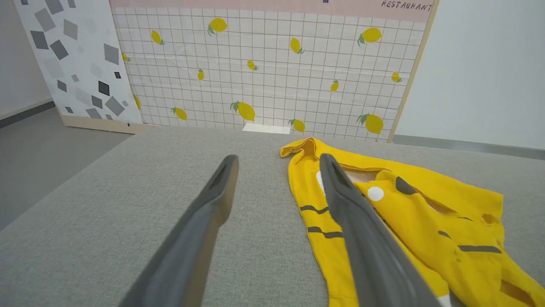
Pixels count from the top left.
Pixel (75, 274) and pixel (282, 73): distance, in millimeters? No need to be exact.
about 839 mm

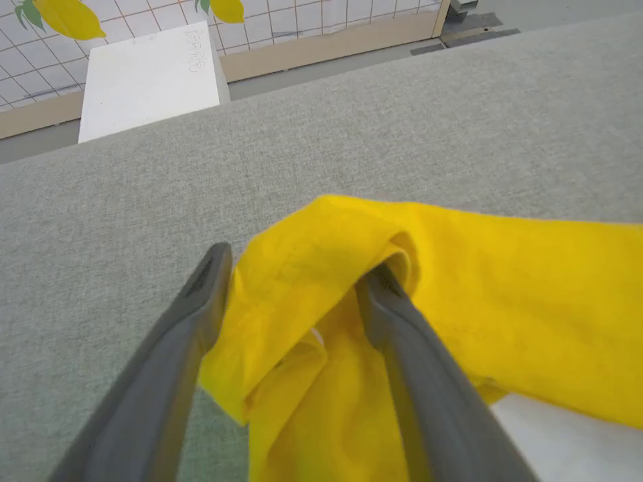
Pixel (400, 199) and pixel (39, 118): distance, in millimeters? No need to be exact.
about 840 mm

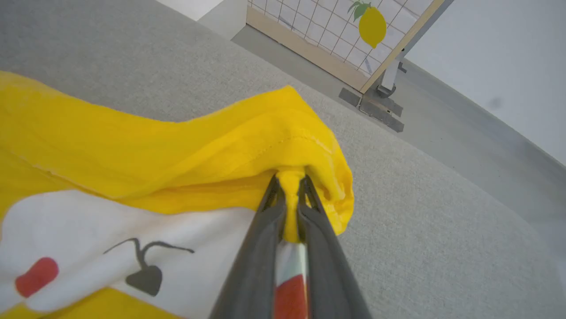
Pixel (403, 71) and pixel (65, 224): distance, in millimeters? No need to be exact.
about 960 mm

